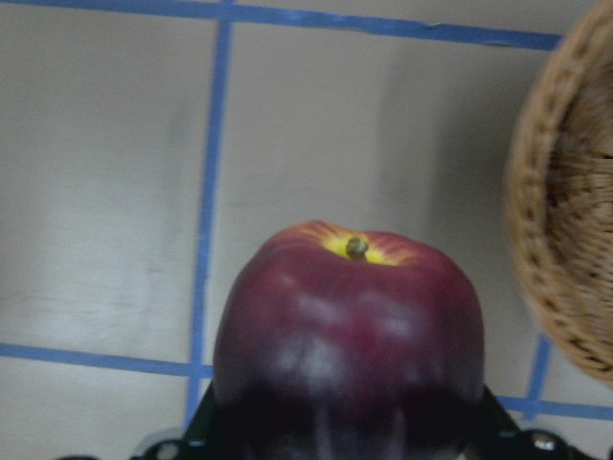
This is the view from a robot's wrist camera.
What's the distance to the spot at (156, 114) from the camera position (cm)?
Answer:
I'd say 28cm.
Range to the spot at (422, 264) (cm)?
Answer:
That's 14cm.
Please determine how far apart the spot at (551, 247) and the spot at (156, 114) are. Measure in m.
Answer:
I'd say 0.26m.
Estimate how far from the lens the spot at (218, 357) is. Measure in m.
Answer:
Depth: 0.13m.
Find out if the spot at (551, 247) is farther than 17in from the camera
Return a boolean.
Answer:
false
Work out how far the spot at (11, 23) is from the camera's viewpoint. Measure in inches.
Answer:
Approximately 11in.
